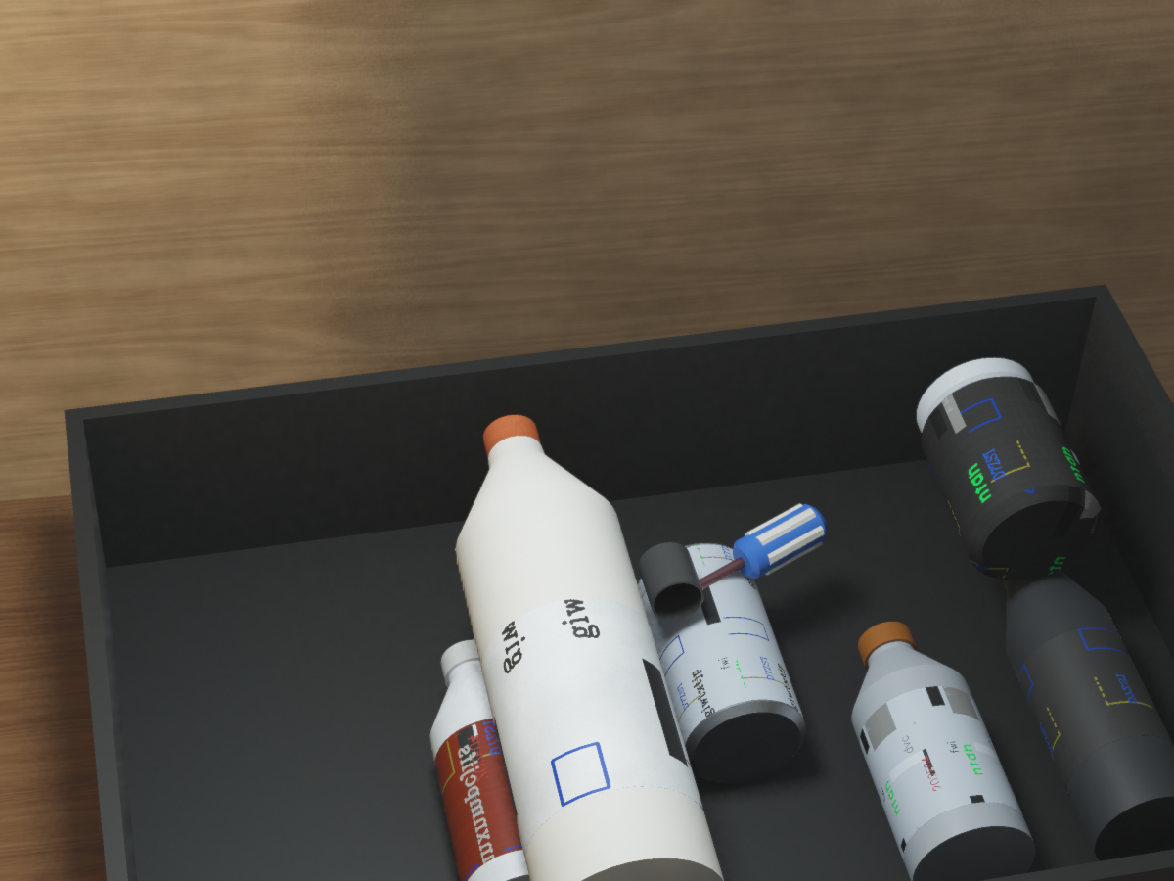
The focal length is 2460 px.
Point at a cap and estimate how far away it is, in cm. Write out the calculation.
Location: (670, 581)
Edges: (658, 544), (683, 617)
Apparent size = √((683 - 658)² + (617 - 544)²) = 77 px
Actual size ≈ 4.1 cm
Depth = focal length × actual size / apparent size = 2460 × 4.1 / 77 = 131.0 cm
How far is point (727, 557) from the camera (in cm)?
134.5
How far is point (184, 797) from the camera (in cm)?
129.4
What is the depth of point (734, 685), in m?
1.275
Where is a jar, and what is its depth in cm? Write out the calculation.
Location: (1006, 470)
Edges: (955, 367), (1053, 571)
Apparent size = √((1053 - 955)² + (571 - 367)²) = 226 px
Actual size ≈ 12.6 cm
Depth = focal length × actual size / apparent size = 2460 × 12.6 / 226 = 137.2 cm
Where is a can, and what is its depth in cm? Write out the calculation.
Location: (728, 678)
Edges: (704, 596), (758, 779)
Apparent size = √((758 - 704)² + (779 - 596)²) = 191 px
Actual size ≈ 10.0 cm
Depth = focal length × actual size / apparent size = 2460 × 10.0 / 191 = 128.8 cm
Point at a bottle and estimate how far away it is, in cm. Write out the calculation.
Location: (575, 677)
Edges: (486, 685), (652, 637)
Apparent size = √((652 - 486)² + (685 - 637)²) = 173 px
Actual size ≈ 8.6 cm
Depth = focal length × actual size / apparent size = 2460 × 8.6 / 173 = 122.3 cm
